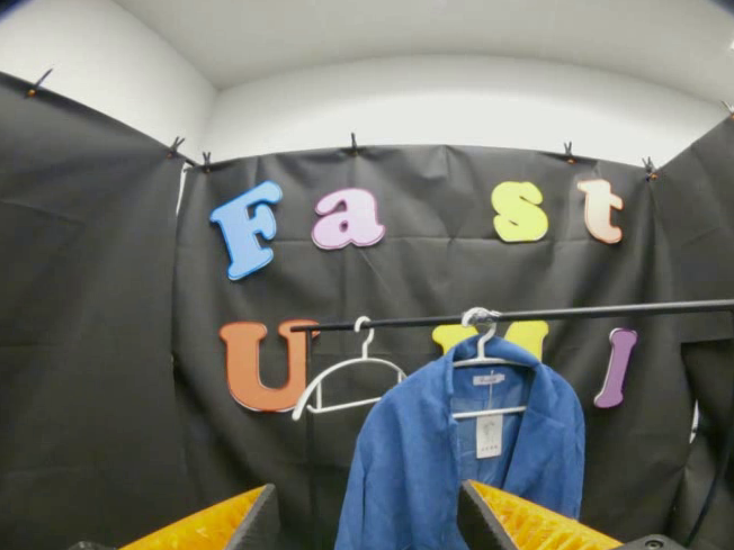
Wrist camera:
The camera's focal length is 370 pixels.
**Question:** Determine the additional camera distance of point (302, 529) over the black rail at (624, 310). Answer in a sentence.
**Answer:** The distance from the camera to point (302, 529) minus the distance to the black rail at (624, 310) comes out to 432 mm.

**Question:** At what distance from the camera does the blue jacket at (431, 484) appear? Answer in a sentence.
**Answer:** From where the picture was taken, the blue jacket at (431, 484) is about 433 mm away.

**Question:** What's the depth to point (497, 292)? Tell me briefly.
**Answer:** Point (497, 292) has a depth from the camera of 1002 mm.

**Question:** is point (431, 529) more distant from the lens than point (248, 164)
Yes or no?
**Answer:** no

